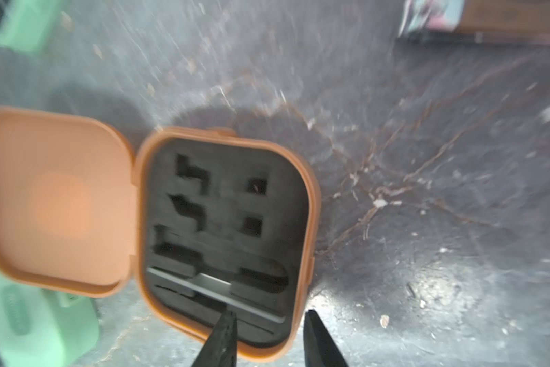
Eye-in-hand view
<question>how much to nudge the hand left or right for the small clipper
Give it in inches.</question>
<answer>3.5 inches to the right</answer>
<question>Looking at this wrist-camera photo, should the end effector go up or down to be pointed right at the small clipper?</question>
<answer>Up</answer>
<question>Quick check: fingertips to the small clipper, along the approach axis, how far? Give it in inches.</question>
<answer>1.5 inches</answer>
